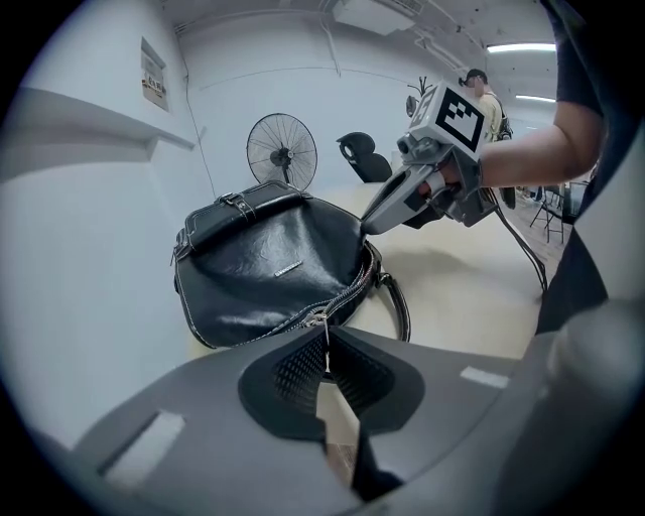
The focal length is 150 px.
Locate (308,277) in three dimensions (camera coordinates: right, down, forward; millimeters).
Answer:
(-15, 23, 152)

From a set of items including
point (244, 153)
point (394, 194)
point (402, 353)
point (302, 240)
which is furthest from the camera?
point (244, 153)

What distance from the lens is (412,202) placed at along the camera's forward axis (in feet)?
0.47

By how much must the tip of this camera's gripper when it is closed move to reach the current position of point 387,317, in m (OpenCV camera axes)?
(0.066, 0.020, 0.051)

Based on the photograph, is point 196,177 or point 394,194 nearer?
point 394,194

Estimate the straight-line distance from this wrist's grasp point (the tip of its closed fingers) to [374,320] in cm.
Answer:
7.6

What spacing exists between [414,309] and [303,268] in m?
0.14

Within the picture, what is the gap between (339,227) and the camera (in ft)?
0.63

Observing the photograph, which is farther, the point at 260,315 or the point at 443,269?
the point at 443,269

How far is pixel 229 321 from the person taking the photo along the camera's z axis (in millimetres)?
111

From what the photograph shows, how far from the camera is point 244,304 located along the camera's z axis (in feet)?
0.41

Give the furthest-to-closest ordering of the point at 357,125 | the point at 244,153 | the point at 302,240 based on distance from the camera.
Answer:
the point at 357,125, the point at 244,153, the point at 302,240

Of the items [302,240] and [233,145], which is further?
[233,145]

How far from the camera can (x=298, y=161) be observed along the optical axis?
52.43 inches

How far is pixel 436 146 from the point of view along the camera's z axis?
11.6cm

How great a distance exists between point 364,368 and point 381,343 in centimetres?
1.7

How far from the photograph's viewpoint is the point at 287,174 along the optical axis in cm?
138.5

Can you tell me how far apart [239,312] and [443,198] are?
0.26 m

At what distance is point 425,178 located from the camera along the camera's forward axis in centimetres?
12.9

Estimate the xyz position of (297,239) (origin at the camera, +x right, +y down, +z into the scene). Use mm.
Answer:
(-33, -20, 191)

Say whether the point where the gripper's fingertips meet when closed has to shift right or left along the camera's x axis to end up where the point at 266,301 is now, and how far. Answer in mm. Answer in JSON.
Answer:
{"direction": "left", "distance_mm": 60}

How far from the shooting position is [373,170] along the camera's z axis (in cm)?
80.8

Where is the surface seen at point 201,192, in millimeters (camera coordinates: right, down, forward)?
(-1108, -559, 1100)

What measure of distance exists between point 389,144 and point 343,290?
2321mm

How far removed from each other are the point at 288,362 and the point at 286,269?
105mm

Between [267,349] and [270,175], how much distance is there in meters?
1.61

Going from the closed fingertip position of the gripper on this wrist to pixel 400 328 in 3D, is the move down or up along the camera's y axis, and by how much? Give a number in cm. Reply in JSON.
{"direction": "down", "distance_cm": 2.6}
